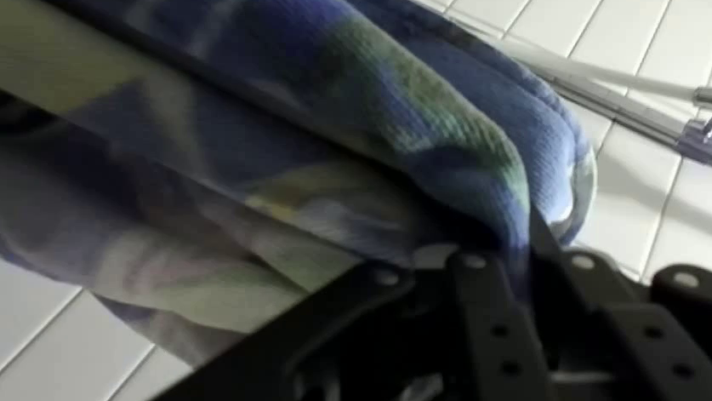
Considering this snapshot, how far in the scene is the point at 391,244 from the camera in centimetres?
14.1

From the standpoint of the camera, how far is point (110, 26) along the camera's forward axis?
14.2 centimetres

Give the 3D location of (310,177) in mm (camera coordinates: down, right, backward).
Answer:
(-5, -10, -144)

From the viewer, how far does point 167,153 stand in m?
0.146

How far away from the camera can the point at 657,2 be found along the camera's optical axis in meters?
0.800

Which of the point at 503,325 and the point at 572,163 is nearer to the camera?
the point at 503,325

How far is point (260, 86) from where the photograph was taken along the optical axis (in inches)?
5.48

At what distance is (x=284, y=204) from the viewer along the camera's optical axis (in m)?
0.143

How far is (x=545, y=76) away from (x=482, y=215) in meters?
0.588

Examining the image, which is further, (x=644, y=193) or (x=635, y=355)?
(x=644, y=193)

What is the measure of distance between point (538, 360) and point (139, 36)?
10.9 centimetres

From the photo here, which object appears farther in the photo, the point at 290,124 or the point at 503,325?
the point at 290,124

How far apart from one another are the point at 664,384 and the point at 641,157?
60.4 cm

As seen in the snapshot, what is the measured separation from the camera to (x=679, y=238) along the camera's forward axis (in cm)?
57.4

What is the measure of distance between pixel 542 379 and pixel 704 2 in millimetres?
898

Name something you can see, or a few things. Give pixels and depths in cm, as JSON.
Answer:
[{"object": "towel", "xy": [202, 62], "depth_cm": 14.0}]

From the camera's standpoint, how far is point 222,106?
0.145 meters

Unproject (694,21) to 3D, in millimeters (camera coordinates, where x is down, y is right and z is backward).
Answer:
(-233, 442, -786)
